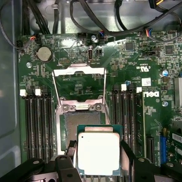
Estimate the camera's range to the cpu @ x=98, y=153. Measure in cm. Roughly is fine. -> 14 cm
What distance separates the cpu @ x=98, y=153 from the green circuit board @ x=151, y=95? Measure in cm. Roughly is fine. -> 12 cm
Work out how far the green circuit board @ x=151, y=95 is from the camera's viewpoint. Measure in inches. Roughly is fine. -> 9 in
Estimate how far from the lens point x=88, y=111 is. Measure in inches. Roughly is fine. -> 8 in
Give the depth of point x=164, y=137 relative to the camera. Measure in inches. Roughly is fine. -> 8 in
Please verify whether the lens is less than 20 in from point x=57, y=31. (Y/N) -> Y
